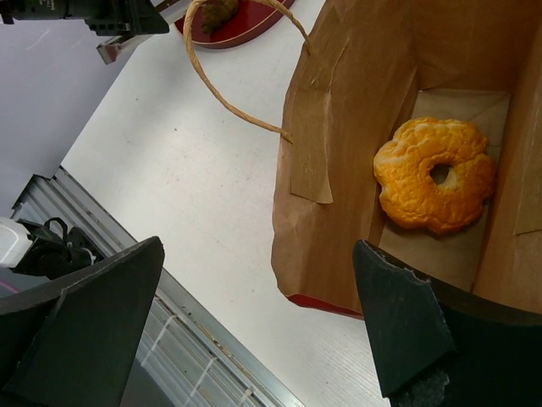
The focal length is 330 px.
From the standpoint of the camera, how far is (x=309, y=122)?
25.3 cm

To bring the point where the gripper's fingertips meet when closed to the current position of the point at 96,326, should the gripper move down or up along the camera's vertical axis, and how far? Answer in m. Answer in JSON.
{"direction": "down", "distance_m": 0.017}

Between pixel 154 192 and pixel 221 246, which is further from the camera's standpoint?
pixel 154 192

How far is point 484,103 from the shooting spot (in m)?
0.419

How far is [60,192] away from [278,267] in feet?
2.335

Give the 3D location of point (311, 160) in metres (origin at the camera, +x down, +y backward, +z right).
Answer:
(-0.035, -0.244, 0.029)

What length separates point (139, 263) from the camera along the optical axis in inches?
4.85

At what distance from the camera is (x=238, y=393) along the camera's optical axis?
1.493 ft

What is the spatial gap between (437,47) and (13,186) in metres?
0.870

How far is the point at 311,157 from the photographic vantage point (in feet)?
0.804

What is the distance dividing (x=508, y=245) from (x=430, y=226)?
0.182 m

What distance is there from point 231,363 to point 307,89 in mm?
388

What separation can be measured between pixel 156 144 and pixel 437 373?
646mm

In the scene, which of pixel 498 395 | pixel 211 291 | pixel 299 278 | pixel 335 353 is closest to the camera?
pixel 498 395

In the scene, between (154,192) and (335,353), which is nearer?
(335,353)

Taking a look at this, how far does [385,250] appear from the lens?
1.398ft

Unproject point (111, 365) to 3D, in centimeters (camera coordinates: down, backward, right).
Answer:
(4.9, -10.3, -5.0)

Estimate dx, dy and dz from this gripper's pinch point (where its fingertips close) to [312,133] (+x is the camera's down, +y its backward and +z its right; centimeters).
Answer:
(-7.3, -10.3, 3.7)

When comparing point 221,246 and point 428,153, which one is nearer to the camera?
point 428,153

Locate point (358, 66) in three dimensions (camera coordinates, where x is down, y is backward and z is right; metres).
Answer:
(-0.135, -0.313, 0.083)

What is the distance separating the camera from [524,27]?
30.7cm

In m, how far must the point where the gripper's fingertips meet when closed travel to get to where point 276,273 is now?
0.056

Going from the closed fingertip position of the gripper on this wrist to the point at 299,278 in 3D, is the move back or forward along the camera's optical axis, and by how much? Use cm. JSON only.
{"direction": "forward", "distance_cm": 5.4}

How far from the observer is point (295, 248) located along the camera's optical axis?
0.214 metres

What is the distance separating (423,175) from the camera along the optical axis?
38.0 centimetres

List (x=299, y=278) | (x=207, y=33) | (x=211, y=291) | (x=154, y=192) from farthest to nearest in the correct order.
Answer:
1. (x=207, y=33)
2. (x=154, y=192)
3. (x=211, y=291)
4. (x=299, y=278)
